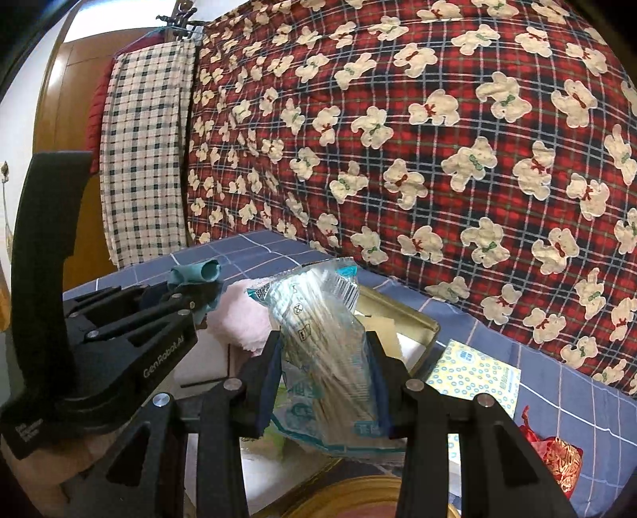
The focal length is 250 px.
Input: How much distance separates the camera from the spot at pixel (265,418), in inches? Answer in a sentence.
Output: The distance between the lens and the spot at pixel (265,418) is 2.8 inches.
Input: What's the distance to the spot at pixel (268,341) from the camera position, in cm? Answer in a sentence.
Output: The spot at pixel (268,341) sits 10.6 centimeters from the camera.
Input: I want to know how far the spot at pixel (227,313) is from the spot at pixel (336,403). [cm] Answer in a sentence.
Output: Measured in 3D, the distance from the spot at pixel (227,313) to the spot at pixel (336,403) is 13.9 centimeters.
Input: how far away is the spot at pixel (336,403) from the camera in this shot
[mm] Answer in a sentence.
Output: The depth of the spot at pixel (336,403) is 97 millimeters.
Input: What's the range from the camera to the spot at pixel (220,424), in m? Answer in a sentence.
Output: The camera sees the spot at pixel (220,424) at a depth of 0.057 meters.
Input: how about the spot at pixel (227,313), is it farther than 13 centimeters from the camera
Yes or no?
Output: Yes
